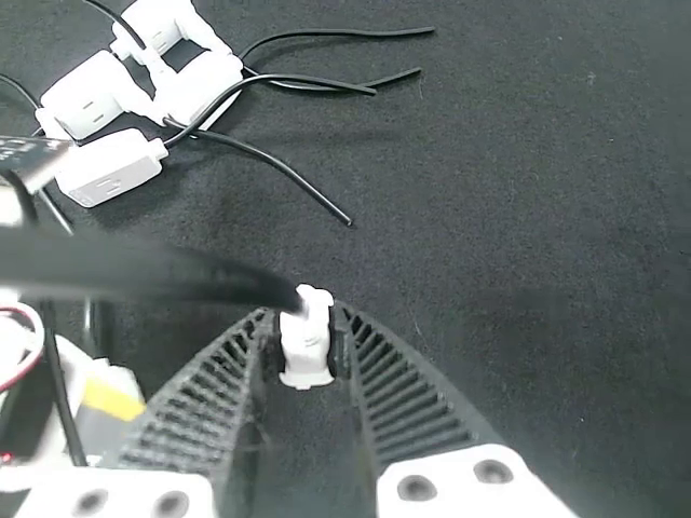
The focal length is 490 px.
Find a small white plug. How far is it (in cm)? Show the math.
Pixel: (306, 337)
Edges: (282, 337), (329, 337)
Size in the image = 329 - 282 = 47 px
True size ~ 1.2 cm
Depth = focal length * true size / size in the image = 490 * 1.2 / 47 = 12.5 cm
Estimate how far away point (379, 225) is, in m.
0.262
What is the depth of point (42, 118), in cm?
27.5
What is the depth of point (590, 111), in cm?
28.0
